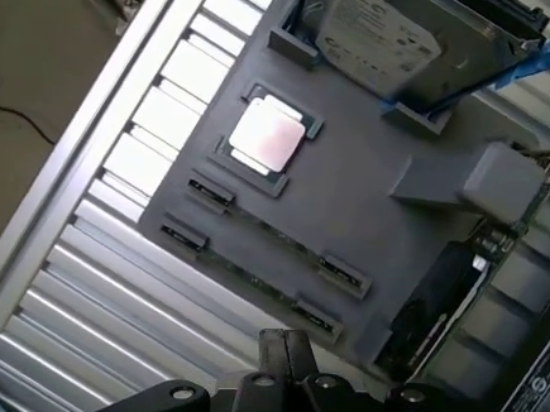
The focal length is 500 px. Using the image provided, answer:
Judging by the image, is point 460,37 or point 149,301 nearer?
point 460,37

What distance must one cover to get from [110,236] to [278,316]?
0.448 feet

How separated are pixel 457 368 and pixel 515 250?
97 millimetres

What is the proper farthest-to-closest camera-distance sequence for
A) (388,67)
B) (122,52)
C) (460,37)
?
(122,52) → (388,67) → (460,37)

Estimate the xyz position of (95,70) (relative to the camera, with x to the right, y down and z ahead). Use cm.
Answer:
(-43.3, -32.7, 116.7)

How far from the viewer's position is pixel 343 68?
34.0 cm

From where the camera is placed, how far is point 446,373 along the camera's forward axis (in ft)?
1.236

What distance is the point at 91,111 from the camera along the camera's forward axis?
353 mm

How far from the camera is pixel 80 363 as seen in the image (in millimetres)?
361

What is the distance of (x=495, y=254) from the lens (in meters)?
0.294

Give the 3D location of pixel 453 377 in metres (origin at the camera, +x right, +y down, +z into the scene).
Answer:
(0.132, 0.127, 0.377)

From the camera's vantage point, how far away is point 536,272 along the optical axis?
1.232ft

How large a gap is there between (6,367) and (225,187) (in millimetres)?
215

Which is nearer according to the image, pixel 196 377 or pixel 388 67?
pixel 388 67

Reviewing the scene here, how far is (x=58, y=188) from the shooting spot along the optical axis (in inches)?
14.15

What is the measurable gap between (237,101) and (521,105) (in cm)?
20.6

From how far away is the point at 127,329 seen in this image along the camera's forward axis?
362mm

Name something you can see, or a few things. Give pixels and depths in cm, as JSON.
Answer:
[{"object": "loose processor", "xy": [266, 135], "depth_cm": 33.8}, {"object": "ram", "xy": [257, 277], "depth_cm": 35.7}, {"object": "grey holder", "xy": [371, 223], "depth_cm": 35.8}]
